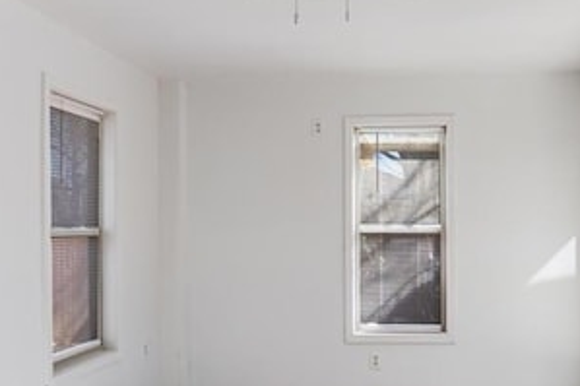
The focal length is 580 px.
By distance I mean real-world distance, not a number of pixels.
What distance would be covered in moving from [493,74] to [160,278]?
2.83m

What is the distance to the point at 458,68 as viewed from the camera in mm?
3969

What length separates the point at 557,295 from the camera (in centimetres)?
387

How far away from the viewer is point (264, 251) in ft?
14.2

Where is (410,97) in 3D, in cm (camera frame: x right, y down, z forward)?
(89, -68, 417)

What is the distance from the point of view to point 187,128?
4529mm

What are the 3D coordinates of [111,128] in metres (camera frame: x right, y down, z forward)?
(-1.10, -0.39, 3.99)

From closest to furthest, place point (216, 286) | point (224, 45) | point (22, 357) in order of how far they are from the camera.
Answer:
point (22, 357), point (224, 45), point (216, 286)

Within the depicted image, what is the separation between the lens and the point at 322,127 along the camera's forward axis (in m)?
4.29

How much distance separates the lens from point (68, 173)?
365 centimetres

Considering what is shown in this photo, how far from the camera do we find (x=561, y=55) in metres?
3.60

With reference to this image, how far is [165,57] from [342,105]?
1.22m

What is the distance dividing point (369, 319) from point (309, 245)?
71 centimetres

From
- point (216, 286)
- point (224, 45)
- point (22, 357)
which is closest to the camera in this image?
point (22, 357)

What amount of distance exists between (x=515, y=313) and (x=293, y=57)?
233 centimetres

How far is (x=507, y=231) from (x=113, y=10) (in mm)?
2806

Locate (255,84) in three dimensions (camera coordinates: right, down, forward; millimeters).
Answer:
(-222, -784, 4429)

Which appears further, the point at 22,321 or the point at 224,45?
the point at 224,45

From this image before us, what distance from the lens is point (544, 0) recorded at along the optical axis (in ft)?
9.09

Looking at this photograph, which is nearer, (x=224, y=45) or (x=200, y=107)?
(x=224, y=45)

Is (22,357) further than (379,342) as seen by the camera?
No

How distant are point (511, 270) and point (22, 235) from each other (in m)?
3.01

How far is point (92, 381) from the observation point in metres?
3.62
